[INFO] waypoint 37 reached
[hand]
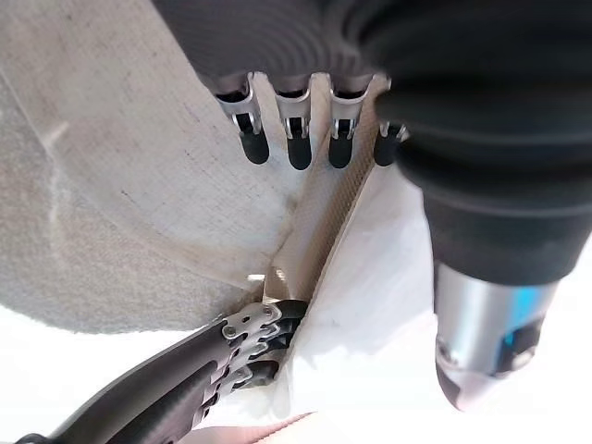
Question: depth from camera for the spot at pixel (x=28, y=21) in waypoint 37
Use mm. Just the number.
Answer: 125

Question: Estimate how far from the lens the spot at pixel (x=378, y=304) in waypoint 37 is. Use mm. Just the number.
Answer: 195

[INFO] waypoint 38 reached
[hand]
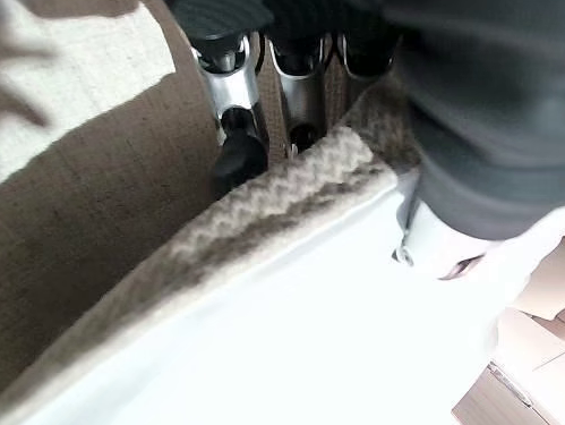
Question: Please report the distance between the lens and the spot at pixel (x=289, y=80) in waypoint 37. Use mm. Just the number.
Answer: 115

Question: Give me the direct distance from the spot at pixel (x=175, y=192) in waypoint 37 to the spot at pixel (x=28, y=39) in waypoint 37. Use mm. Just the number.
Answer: 90

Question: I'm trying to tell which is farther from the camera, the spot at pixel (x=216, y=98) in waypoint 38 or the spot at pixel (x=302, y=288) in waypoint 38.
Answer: spot at pixel (x=216, y=98) in waypoint 38

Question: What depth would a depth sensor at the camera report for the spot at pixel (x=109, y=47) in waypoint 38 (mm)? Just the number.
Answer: 143

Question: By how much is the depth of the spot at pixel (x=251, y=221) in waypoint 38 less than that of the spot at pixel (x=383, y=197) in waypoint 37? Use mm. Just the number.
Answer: 94

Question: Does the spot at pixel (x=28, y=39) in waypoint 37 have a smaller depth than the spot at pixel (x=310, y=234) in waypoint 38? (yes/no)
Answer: No.

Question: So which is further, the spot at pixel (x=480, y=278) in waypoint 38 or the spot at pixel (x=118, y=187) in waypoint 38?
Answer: spot at pixel (x=118, y=187) in waypoint 38

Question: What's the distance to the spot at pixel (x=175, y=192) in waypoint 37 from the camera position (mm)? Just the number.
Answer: 168

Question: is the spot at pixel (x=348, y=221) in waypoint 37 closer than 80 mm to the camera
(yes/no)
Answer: No.

